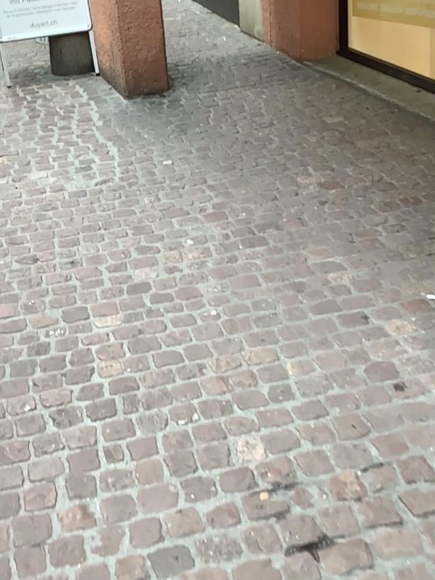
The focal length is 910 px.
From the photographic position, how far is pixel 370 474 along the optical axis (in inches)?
91.6

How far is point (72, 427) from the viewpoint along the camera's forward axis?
2590 millimetres

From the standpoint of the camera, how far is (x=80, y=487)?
2.35m

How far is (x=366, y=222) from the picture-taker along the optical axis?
3.68m

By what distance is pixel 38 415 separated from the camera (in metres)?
2.66

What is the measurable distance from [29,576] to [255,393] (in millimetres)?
884

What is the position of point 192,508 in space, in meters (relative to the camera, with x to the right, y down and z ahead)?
(-0.06, 0.54, 2.25)

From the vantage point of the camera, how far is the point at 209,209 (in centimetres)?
390

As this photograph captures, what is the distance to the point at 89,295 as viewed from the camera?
330cm

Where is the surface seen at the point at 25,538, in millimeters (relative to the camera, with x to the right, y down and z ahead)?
(-467, 603, 2194)

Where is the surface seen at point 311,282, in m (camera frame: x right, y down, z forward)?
(0.34, -0.03, 3.26)

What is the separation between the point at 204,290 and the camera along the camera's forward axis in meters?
3.27

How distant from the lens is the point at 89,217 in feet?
12.8
